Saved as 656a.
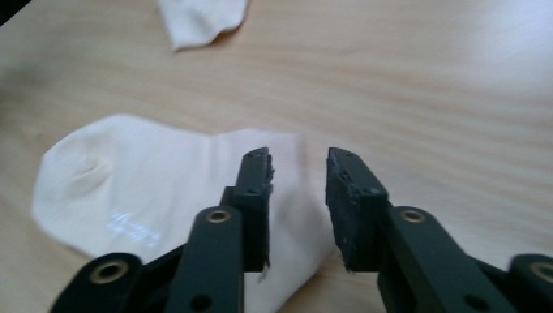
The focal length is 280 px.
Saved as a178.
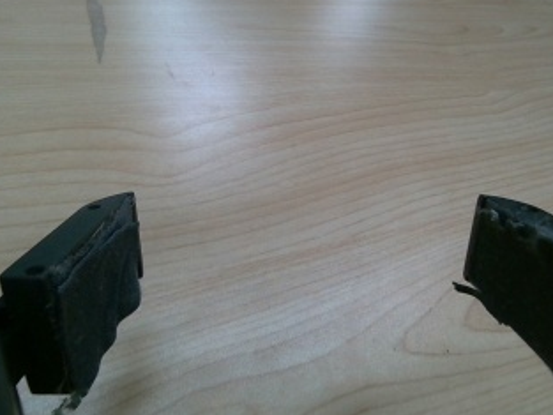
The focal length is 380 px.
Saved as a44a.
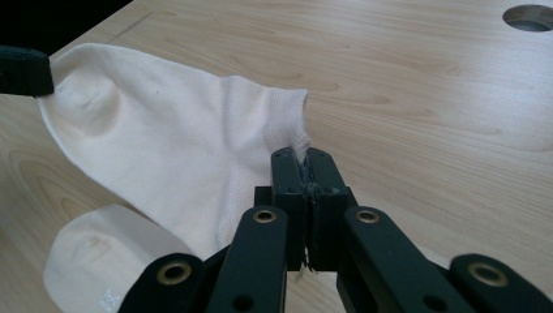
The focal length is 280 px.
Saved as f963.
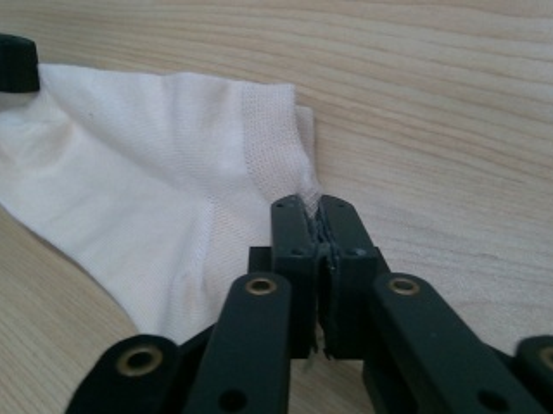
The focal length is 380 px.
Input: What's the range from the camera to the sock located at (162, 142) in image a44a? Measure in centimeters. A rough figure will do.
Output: 16 centimetres
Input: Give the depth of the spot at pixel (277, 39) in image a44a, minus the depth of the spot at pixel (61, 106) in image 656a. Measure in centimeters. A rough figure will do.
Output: 10 centimetres
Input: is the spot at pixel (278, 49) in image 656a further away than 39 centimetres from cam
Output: No
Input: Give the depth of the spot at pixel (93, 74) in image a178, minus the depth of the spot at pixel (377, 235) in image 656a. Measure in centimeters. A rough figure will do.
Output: 12 centimetres
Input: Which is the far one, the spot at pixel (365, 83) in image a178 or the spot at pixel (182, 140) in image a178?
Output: The spot at pixel (365, 83) in image a178
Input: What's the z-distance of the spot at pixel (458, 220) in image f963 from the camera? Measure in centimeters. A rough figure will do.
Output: 11 centimetres
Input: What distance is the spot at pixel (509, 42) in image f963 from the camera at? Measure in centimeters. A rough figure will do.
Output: 13 centimetres
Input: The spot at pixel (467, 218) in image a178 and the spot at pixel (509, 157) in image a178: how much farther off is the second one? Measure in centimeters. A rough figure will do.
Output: 4 centimetres
